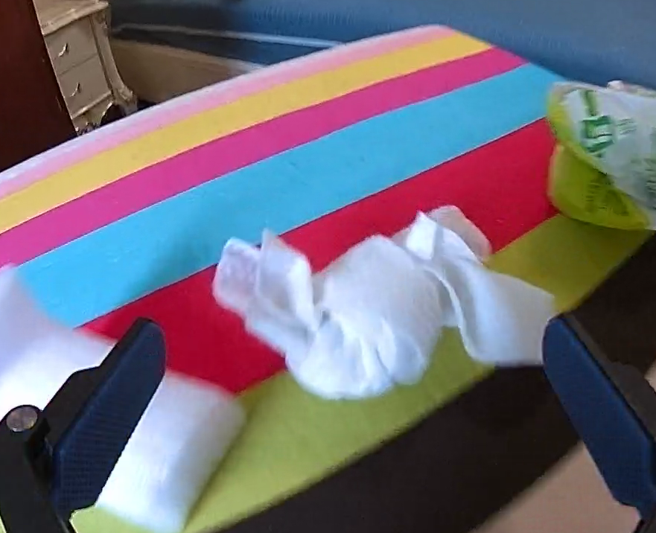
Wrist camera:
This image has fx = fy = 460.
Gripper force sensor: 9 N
Operator: Is the green wrapper at (616, 150) in front of the crumpled tissue at (378, 307), as seen from the camera? (yes/no)
Robot: no
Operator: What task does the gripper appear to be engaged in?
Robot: The gripper appears to be positioned to pick up the crumpled white item from the striped surface.
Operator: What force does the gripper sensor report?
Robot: The gripper sensor reports a force of 9 N.
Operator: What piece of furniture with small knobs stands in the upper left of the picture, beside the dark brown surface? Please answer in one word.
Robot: Drawers
Operator: Please determine whether the surface at (447, 50) is closer to the camera than the surface at (412, 334). (yes/no)
Robot: no
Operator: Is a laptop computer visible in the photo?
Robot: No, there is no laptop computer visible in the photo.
Operator: How much more distant from the viewpoint is the striped table at (282, 120) than the point at (162, 439)? (Unit: centimetres) Round it.
Robot: 17 cm.
Operator: How much is the distance from the point at (162, 439) to the crumpled tissue at (378, 307)? (Unit: centimetres) Round it.
Robot: approx 8 cm
